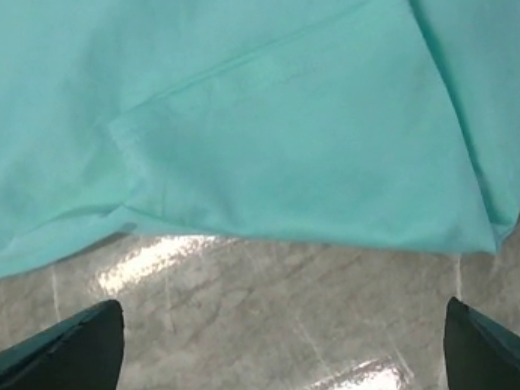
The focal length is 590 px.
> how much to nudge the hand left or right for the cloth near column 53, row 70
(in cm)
About 13.5 centimetres to the left, I think.
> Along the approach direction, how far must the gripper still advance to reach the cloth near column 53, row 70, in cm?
Looks like 20.4 centimetres.
